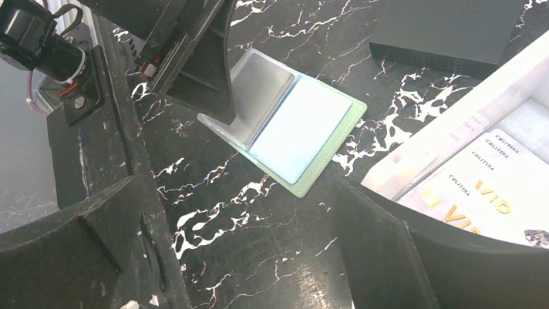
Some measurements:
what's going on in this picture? a dark gripper is over a black marbled surface with white veins, where an open card holder with a pale blue card lies near a white box holding items printed with vip.
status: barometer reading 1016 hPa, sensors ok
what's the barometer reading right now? the barometer reads 1016 hPa.
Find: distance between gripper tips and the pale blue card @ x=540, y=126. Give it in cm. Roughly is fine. around 24 centimetres
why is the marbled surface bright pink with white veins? it isn't pink, the marbled surface is black with white veins.
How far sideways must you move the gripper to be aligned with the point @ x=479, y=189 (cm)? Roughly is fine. right: 18 centimetres
